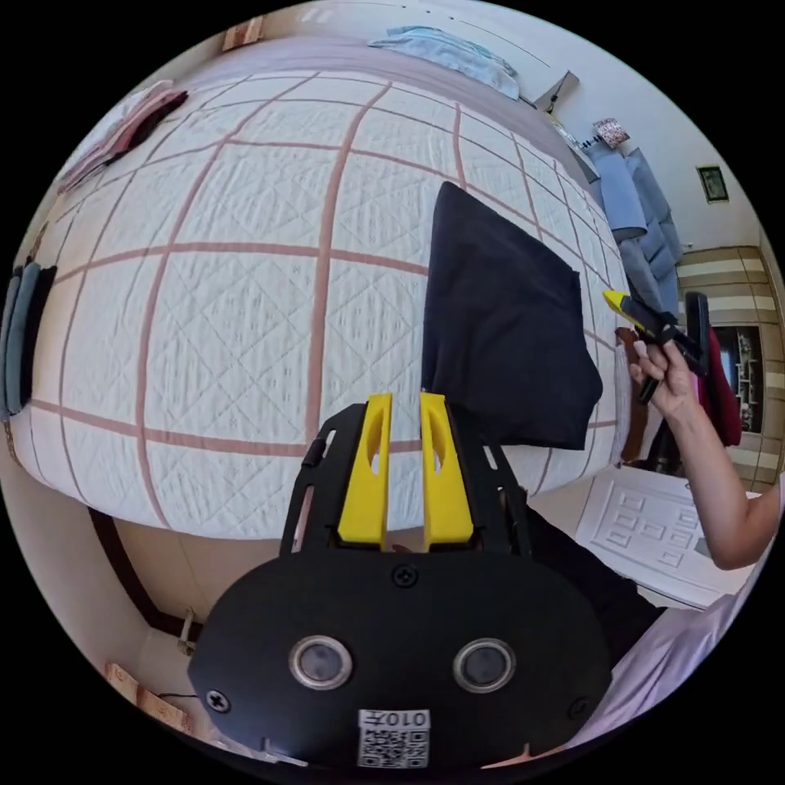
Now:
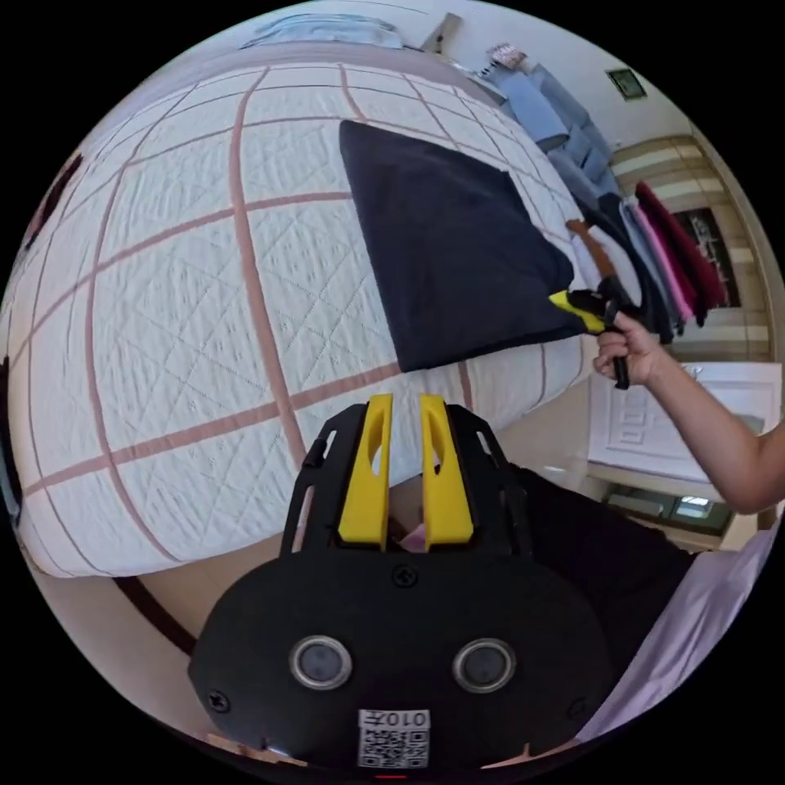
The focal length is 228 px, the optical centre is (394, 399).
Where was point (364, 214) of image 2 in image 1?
[431, 293]
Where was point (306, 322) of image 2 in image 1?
[352, 387]
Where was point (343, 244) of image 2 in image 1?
[406, 322]
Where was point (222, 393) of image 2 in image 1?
[263, 423]
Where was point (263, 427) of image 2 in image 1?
[289, 461]
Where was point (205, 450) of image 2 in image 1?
[234, 461]
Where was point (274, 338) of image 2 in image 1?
[322, 392]
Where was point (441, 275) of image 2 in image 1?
[481, 374]
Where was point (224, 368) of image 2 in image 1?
[272, 403]
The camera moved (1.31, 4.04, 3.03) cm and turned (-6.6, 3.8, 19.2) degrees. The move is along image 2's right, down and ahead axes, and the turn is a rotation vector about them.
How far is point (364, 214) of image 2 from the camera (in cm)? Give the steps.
Same point in image 1: (431, 293)
Lens distortion: too large to triangulate
Depth by eye ≈ 16.2 cm
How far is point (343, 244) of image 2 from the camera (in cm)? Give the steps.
Same point in image 1: (406, 322)
Lens distortion: too large to triangulate
Depth by eye ≈ 16.5 cm
